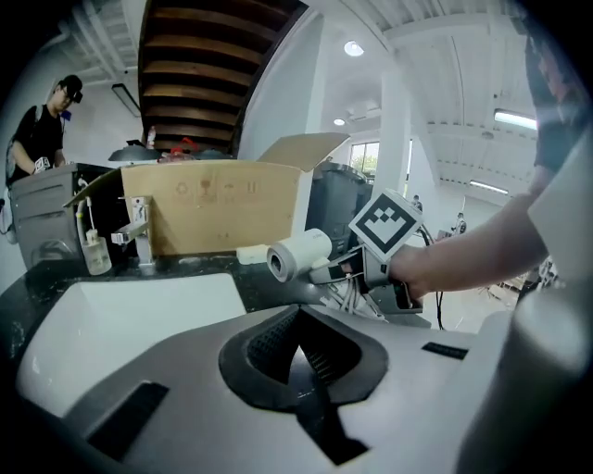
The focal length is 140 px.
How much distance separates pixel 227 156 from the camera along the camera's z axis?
121.6 centimetres

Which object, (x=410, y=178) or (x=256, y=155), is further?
(x=410, y=178)

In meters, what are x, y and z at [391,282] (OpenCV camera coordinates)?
(0.122, 0.060, 0.156)

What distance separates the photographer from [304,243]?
0.805 ft

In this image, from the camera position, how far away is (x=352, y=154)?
16.066 feet

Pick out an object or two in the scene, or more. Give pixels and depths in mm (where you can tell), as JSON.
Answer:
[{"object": "person", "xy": [42, 129]}, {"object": "dryer", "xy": [300, 255], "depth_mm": 226}]

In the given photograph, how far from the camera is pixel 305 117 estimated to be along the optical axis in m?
0.651

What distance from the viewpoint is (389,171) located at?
108.5 cm

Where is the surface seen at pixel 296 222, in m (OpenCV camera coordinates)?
(-0.010, -0.081, 0.807)

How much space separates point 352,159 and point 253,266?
6.030 meters

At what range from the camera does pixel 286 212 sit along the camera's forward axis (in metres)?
0.484

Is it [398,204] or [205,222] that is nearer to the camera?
[398,204]

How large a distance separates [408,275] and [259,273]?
309mm

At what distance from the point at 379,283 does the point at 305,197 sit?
27.08 inches

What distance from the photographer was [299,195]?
2.465 feet

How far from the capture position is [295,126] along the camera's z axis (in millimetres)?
736

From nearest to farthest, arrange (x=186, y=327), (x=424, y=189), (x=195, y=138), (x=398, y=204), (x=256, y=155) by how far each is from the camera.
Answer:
(x=398, y=204) → (x=186, y=327) → (x=256, y=155) → (x=195, y=138) → (x=424, y=189)

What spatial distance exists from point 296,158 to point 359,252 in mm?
522
